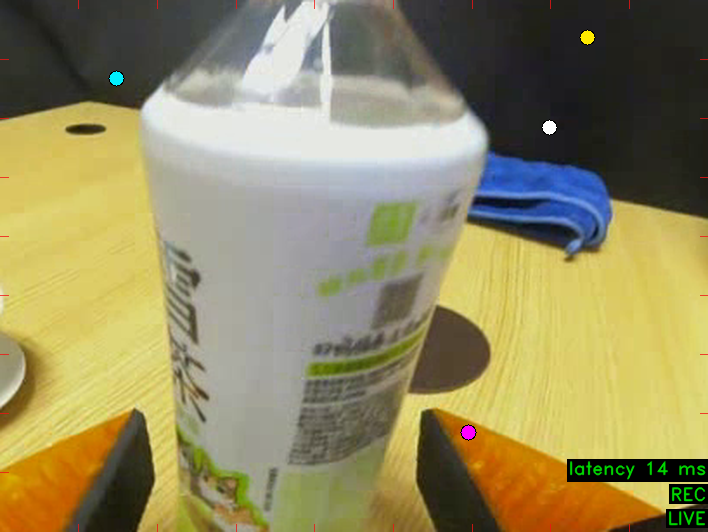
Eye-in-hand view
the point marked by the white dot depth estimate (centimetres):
51.6
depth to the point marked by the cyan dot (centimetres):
64.8
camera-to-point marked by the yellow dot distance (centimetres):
45.0
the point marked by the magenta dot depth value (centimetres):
14.2
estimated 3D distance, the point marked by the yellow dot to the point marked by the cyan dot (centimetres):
58.0
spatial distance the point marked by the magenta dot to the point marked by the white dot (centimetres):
45.7
